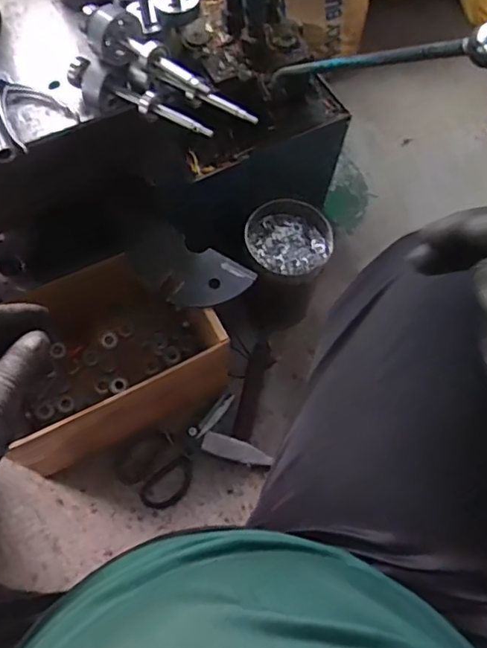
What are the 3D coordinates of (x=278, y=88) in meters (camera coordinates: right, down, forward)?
(0.046, -0.314, 0.743)

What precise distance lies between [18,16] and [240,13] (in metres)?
0.27

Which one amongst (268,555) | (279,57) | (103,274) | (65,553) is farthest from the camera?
(103,274)

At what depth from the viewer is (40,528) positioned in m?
0.86

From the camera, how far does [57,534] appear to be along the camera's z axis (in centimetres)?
86.0

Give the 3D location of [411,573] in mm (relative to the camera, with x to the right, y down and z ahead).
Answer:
(126, 187, 454)

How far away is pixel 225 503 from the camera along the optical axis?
0.90 metres

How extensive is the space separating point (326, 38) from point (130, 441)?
88.2 cm

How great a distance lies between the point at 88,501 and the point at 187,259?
0.39 m

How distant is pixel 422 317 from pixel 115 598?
297 mm

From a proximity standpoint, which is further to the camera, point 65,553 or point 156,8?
point 65,553

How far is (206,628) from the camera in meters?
0.33

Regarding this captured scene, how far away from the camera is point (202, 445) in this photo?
890 mm

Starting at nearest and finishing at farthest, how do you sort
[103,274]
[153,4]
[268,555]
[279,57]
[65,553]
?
[268,555] → [153,4] → [279,57] → [65,553] → [103,274]

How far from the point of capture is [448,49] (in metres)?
0.38

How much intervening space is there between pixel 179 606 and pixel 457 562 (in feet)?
0.80

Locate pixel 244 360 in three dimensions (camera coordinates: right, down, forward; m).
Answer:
(0.002, 0.059, 0.983)

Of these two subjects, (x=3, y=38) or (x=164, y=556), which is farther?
(x=3, y=38)

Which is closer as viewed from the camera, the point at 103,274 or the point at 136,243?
the point at 136,243

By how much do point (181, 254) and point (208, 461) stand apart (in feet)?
1.09

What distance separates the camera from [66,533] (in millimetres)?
863

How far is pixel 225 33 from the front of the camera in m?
0.76

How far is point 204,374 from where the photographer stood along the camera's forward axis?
0.89 meters
